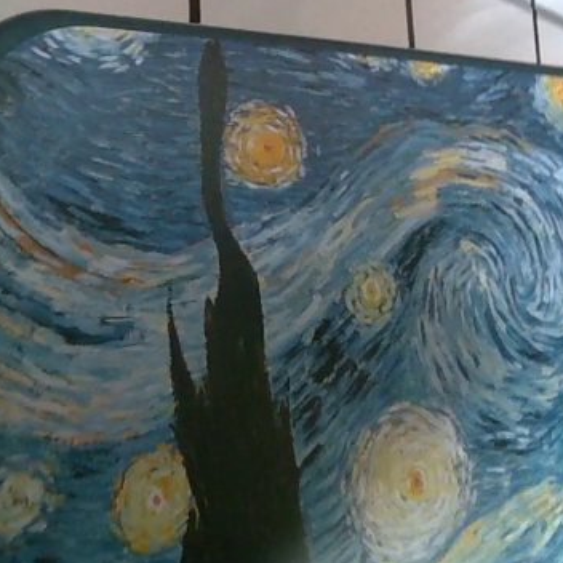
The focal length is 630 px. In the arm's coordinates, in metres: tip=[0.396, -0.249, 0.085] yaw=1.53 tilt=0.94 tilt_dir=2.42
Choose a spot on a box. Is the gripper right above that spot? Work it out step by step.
Box: pixel (405, 285)
Going straight down, the gripper lands at: (283, 422)
Gap right in the picture ≈ 0.015 m
Gap up in the picture ≈ 0.021 m
Picture right, in the arm's axes = (cos(yaw), sin(yaw)) = (cos(1.53), sin(1.53)) = (0.041, 0.999)
Picture up, in the arm's axes = (-sin(yaw), cos(yaw)) = (-0.999, 0.041)
Move = gap right * picture right + gap up * picture up = 0.015 * (0.041, 0.999) + 0.021 * (-0.999, 0.041) = (-0.020, 0.016) m
Target = tip + move = (0.396, -0.249) + (-0.020, 0.016) = (0.376, -0.233) m
Length of the move = sqrt((-0.020)^2 + 0.016^2) = 0.026 m
Lined up (within 0.02 m)? 0.026 >= 0.02, so no
